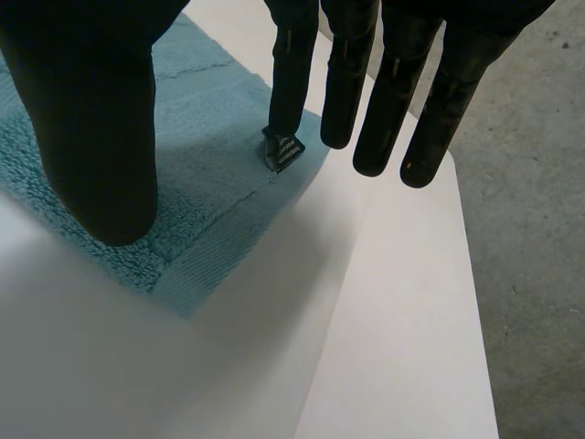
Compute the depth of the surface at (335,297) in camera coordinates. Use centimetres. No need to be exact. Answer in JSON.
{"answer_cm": 19}
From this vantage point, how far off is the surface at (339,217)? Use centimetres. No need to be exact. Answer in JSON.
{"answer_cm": 25}
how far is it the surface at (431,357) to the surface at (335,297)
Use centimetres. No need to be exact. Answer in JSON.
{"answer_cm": 8}
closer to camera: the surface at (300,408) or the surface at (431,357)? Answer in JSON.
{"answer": "surface at (300,408)"}
